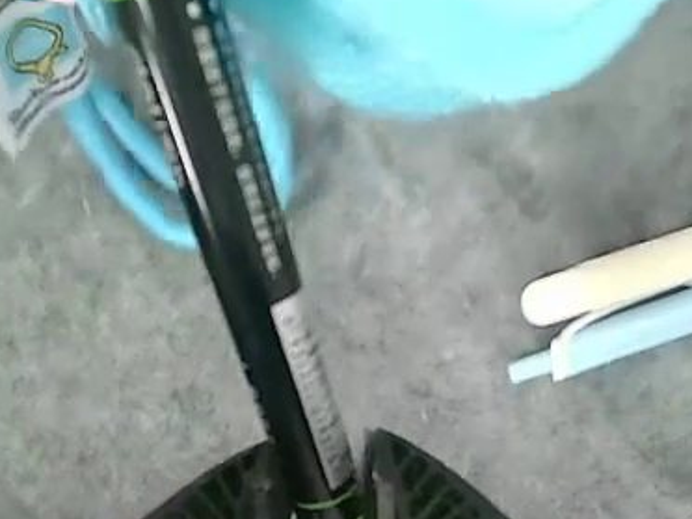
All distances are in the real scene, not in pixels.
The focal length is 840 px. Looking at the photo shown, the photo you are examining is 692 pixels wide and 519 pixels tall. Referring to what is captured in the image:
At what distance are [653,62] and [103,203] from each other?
0.136 metres

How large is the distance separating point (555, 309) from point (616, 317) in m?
0.018

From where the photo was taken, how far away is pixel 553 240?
21.5cm

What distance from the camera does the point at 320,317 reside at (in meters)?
0.224

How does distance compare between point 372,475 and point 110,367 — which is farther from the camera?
point 110,367

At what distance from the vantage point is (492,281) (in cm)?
21.9

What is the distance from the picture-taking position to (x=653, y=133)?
20.4 centimetres

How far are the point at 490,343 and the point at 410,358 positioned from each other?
0.86 inches

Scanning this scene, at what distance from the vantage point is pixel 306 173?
0.210 metres

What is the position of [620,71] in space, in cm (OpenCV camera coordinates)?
(6.4, -4.3, 19.9)

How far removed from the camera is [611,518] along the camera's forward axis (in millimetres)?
245

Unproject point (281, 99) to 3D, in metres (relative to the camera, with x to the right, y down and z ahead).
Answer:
(-0.015, -0.038, 0.203)

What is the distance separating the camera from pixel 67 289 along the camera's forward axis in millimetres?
222

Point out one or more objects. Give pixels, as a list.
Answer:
- paper tag (28, 58)

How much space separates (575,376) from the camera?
0.228m

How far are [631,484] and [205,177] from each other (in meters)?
0.186

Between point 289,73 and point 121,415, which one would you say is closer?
point 289,73
